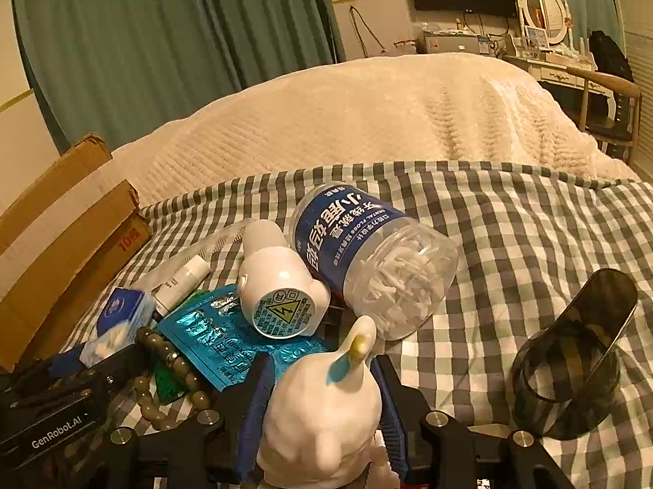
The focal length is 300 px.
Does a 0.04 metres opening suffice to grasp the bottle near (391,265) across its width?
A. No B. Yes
A

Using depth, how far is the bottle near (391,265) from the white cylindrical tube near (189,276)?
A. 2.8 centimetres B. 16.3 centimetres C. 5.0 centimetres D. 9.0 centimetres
B

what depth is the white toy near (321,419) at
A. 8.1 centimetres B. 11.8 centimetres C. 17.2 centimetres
A

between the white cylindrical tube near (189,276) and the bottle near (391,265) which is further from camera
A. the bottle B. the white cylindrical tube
B

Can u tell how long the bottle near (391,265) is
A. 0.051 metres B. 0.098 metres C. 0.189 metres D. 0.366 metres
B

